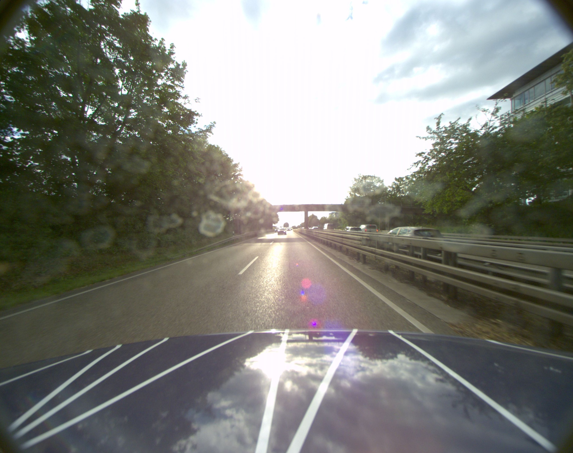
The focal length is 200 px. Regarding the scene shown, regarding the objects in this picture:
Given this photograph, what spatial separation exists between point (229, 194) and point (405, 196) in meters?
37.5

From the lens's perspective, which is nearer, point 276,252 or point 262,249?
point 276,252

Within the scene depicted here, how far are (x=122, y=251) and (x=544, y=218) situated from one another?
117ft

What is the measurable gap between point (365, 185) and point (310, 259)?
4343cm

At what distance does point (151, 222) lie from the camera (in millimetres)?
15281

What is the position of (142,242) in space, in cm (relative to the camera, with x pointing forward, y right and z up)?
(1410, -1020, -98)

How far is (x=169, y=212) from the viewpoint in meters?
18.0

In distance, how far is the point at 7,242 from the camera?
7.65m

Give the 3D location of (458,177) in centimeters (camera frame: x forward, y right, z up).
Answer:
(1706, 1447, 434)

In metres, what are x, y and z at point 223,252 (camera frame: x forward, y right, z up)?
(14.00, -4.48, -1.64)

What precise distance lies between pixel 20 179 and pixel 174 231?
1014 centimetres

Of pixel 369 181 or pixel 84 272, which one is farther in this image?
pixel 369 181

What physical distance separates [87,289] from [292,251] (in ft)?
31.5

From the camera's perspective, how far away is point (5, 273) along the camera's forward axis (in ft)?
22.8

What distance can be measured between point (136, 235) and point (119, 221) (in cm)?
175

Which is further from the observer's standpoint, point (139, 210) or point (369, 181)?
point (369, 181)

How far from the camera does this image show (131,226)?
1378cm

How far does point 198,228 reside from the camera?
23859 mm

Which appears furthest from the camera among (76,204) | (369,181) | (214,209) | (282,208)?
(369,181)

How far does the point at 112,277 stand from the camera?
23.7ft

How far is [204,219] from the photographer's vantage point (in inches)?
1013

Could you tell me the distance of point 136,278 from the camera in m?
7.14

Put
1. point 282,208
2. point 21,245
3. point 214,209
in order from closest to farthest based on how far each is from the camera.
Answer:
point 21,245 → point 214,209 → point 282,208
